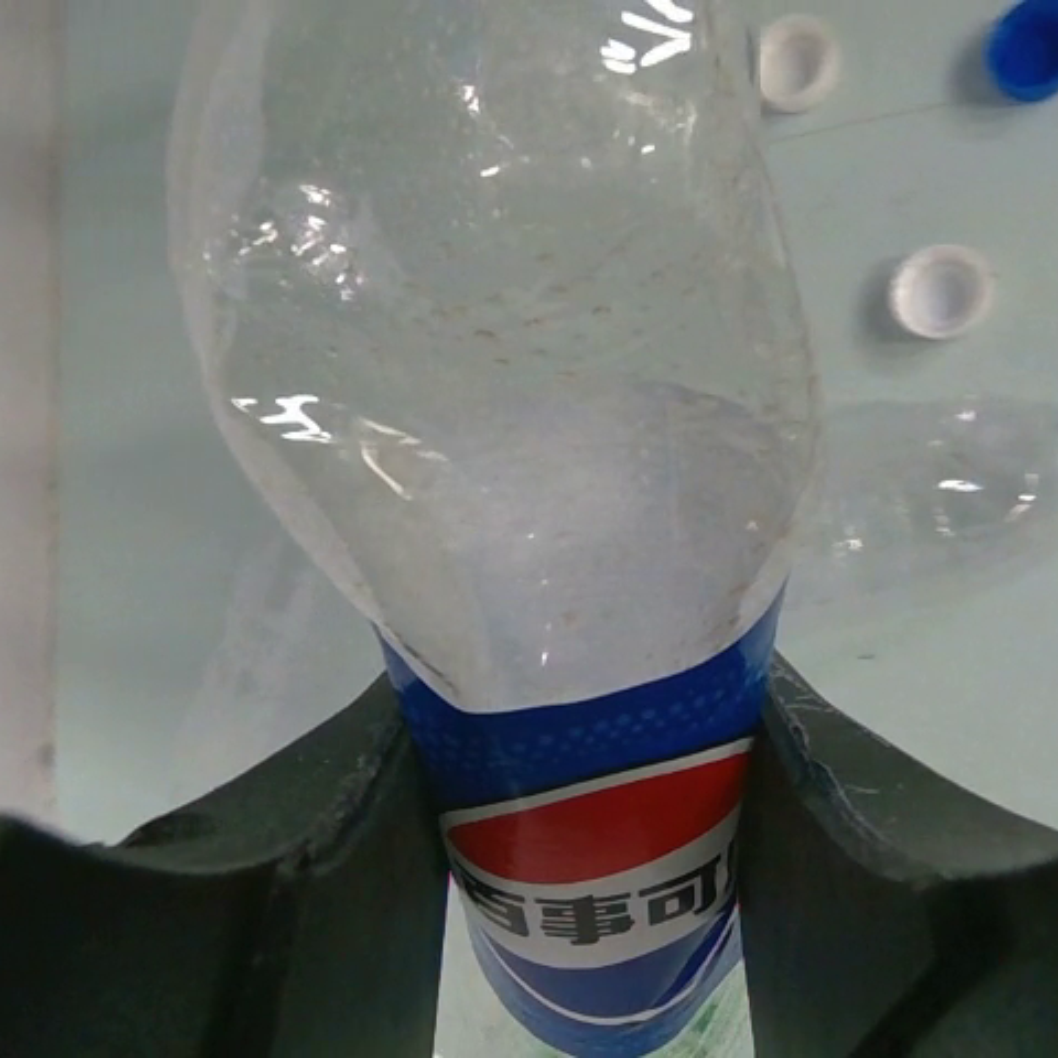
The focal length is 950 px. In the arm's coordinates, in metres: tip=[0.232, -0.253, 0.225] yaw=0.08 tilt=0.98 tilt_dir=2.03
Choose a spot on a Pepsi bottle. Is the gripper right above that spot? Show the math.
Pepsi bottle: at (558, 439)
Going straight down, the gripper lands at: (905, 580)
Error right in the image ≈ 0.033 m (measured parallel to the ground, though from here the point appears left of the landing spot)
Error up in the image ≈ 0.024 m
Image right, in the arm's axes = (cos(yaw), sin(yaw)) = (cos(0.08), sin(0.08)) = (0.997, 0.080)
Image up, in the arm's axes = (-sin(yaw), cos(yaw)) = (-0.080, 0.997)
Move = error right × image right + error up × image up = 0.033 × (0.997, 0.080) + 0.024 × (-0.080, 0.997) = (0.031, 0.027) m
Target = tip + move = (0.232, -0.253) + (0.031, 0.027) = (0.263, -0.226) m
Length of the move = √(0.031² + 0.027²) = 0.041 m
Lined up (within 0.02 m)? 0.041 ≥ 0.02, so no
